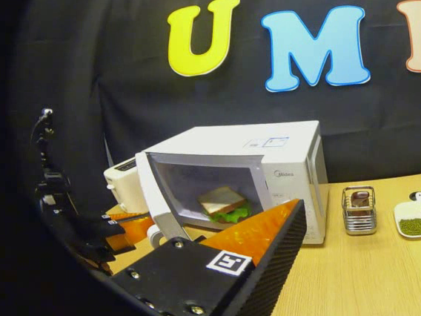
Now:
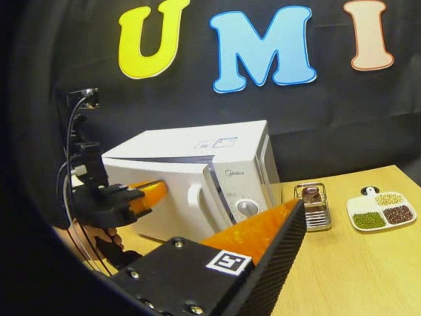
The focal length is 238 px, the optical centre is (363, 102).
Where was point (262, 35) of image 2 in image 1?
[314, 35]
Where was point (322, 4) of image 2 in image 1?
[374, 4]
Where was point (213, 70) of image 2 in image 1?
[266, 68]
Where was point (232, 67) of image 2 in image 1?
[285, 66]
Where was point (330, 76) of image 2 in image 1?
[383, 77]
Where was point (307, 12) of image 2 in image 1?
[360, 12]
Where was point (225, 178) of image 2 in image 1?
[274, 178]
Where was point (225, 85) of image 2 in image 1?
[278, 84]
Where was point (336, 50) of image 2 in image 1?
[390, 51]
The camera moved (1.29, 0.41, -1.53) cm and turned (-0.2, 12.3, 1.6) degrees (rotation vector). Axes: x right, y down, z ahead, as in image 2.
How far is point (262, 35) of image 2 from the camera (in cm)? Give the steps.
In image 1: (314, 35)
Lens distortion: too large to triangulate
Depth by eye ≈ 71.6 cm
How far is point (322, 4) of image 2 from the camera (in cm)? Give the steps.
In image 1: (374, 4)
Lens distortion: too large to triangulate
Depth by eye ≈ 78.4 cm
